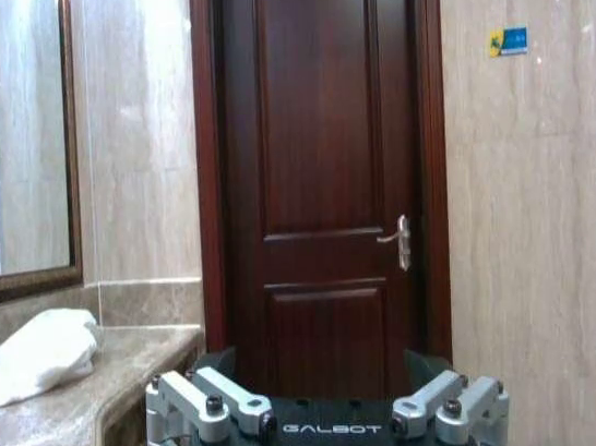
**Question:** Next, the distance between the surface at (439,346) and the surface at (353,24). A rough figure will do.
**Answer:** The distance is about 90 cm.

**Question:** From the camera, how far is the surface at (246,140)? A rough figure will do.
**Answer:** 134 cm, roughly.

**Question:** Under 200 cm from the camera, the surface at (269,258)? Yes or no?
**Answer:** Yes

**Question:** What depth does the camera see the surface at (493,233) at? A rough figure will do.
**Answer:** The surface at (493,233) sits about 117 cm away.

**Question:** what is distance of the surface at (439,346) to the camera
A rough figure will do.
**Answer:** Somewhere near 115 cm.

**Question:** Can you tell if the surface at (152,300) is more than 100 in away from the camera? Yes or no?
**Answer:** No

